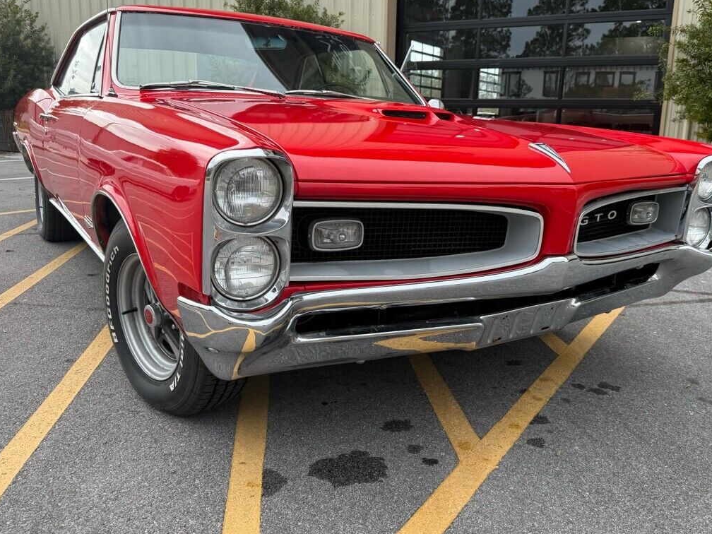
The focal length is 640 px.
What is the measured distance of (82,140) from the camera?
113 inches

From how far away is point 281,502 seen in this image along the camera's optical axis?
1.96 meters

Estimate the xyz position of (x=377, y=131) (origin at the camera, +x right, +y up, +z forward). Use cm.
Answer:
(7, 47, 218)

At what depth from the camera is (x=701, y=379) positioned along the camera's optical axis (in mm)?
2881

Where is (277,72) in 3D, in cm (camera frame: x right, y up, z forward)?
(-39, 96, 317)

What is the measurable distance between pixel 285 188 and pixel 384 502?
1.00 metres

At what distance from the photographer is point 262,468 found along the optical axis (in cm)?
213

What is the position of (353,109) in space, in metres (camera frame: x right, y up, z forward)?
(-0.01, 0.66, 2.68)

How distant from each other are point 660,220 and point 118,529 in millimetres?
2326

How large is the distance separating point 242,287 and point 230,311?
74mm

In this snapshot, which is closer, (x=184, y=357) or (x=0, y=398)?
(x=184, y=357)

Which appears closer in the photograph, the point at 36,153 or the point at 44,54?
the point at 36,153

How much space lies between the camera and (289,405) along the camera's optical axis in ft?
8.39

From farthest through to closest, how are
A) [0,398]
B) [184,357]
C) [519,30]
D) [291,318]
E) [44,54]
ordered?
[44,54], [519,30], [0,398], [184,357], [291,318]

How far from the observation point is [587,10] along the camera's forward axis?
9.21 metres

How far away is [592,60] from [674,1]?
1.29m

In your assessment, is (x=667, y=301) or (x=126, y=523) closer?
(x=126, y=523)

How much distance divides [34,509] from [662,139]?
2852 mm

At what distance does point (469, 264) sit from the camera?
81.4 inches

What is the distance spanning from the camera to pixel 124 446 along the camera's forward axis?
226cm

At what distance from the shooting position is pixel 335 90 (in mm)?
3273

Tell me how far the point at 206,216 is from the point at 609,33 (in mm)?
9061

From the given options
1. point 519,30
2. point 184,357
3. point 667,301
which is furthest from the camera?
point 519,30
